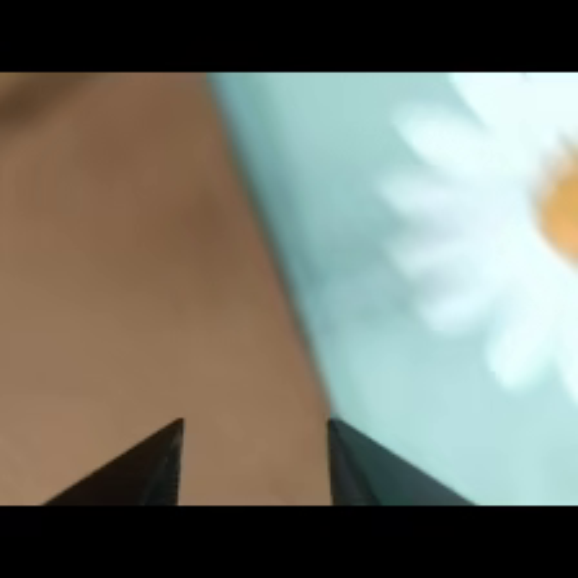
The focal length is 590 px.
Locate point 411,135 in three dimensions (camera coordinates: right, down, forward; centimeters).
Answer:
(4.8, -5.5, 17.6)

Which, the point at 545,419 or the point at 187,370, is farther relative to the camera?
the point at 187,370

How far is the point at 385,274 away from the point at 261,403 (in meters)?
0.082

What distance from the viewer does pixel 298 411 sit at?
0.241m

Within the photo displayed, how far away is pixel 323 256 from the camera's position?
8.15 inches

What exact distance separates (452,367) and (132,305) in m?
0.137

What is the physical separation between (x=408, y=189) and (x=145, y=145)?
0.102 m

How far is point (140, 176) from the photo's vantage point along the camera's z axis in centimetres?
23.2

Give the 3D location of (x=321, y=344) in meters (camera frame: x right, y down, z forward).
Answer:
(0.026, 0.009, 0.222)

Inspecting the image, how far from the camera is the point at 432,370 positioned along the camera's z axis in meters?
0.204

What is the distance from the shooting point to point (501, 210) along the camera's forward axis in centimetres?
17.2

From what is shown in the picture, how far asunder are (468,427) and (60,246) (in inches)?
7.40

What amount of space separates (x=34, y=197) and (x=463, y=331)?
0.190 meters

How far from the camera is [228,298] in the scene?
0.771 feet

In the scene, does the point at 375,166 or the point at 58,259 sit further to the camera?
the point at 58,259

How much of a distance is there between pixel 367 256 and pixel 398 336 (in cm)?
3.0

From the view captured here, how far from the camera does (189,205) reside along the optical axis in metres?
0.226

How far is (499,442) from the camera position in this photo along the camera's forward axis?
202 mm

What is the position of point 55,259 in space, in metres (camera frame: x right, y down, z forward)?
(-0.090, -0.029, 0.274)

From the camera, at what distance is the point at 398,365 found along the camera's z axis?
0.210 metres
